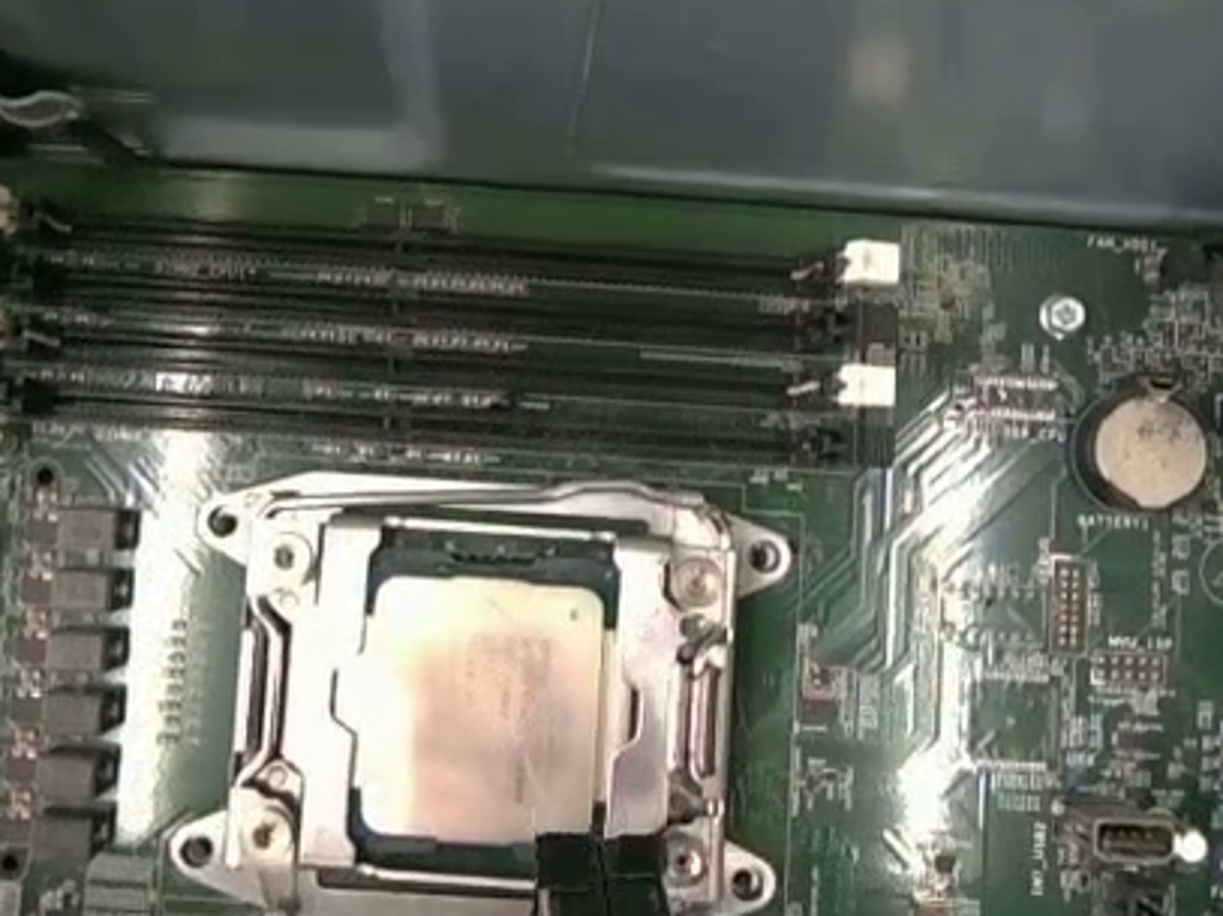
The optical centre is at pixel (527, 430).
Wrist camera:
so where's the coin battery relative to the camera? x, y, z please, in cm, axes x right, y down, z forward.
Answer: (10.8, 0.3, 20.6)
